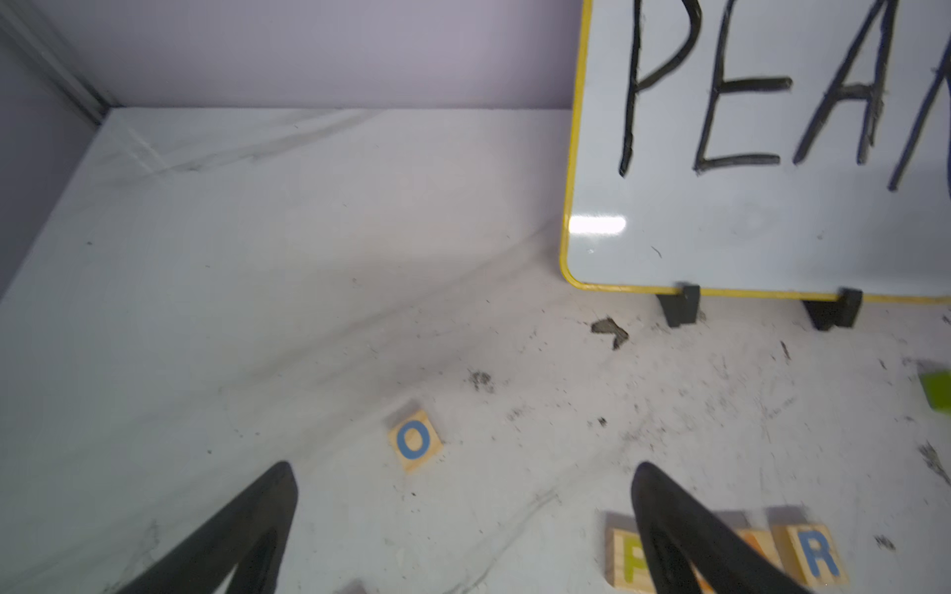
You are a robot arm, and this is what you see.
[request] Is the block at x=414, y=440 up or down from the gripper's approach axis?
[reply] Shift down.
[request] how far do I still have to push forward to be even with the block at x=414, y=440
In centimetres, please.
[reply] Close to 10.5 cm.
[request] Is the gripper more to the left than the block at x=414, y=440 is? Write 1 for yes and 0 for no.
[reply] 0
